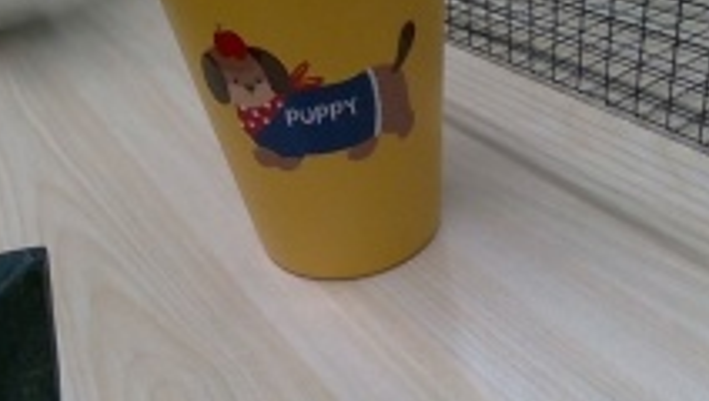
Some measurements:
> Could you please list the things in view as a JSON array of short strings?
["yellow cup with a cartoon dog", "black wire mesh", "light wood-grain surface", "dark object at the lower left edge", "pale object at the upper left corner"]
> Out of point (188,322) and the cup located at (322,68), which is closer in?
The cup located at (322,68) is in front.
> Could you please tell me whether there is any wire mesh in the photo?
Yes, there is black wire mesh in the upper right of the photo.
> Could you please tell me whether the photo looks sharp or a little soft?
The photo looks a little soft and lacks fine detail.
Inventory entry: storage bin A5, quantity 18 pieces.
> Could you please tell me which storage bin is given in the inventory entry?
The storage bin given in the entry is A5.
